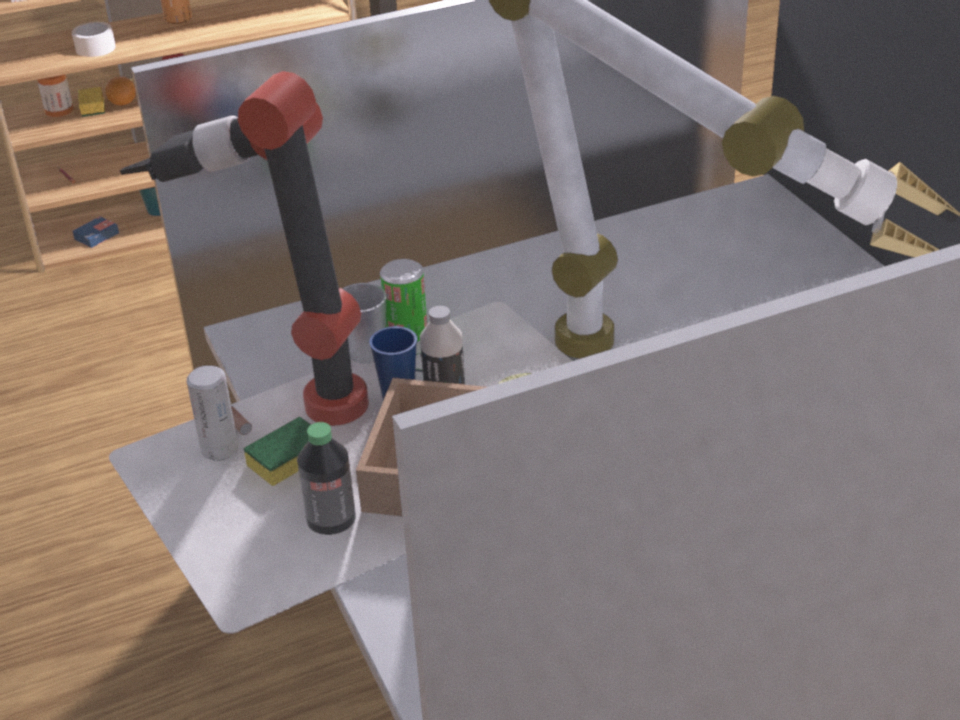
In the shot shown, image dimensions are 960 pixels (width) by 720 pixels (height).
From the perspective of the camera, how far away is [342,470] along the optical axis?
1.83 meters

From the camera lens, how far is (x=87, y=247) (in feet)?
11.94

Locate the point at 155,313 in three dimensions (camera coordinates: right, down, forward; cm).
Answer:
(-77.6, -11.1, 341.3)

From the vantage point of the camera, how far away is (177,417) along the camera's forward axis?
121.66 inches

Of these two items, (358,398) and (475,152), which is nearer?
(358,398)

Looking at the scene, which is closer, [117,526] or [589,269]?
[589,269]

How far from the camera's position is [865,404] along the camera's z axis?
1457mm

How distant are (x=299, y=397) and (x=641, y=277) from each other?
610 millimetres

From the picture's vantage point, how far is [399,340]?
2.09 meters

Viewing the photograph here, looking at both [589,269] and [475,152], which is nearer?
[589,269]

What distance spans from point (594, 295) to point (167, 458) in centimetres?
66.5

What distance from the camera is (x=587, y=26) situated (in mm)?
1822

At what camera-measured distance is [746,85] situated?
425.5 centimetres

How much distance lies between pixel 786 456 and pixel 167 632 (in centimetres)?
149.2

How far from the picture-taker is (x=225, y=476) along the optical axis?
198.8 centimetres

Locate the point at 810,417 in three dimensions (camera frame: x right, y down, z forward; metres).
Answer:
(0.332, 0.058, 1.432)

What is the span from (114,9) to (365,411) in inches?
86.20
